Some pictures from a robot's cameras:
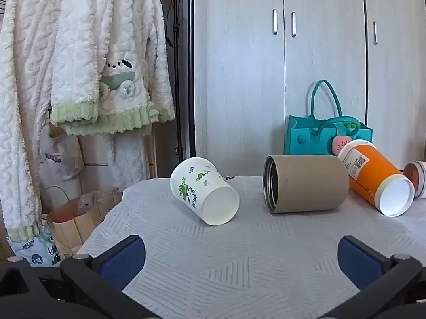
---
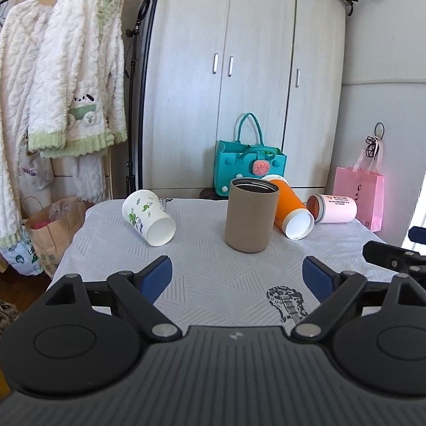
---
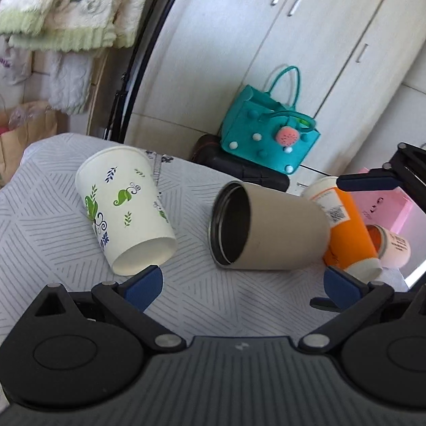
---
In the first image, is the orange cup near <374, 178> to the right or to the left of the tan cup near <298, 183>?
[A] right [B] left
[A] right
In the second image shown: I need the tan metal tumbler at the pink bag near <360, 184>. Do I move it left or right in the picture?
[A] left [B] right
[B] right
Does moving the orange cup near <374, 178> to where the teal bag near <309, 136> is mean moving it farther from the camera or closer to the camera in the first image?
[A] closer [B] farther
[B] farther
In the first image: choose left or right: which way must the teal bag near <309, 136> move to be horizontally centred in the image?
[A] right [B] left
[B] left
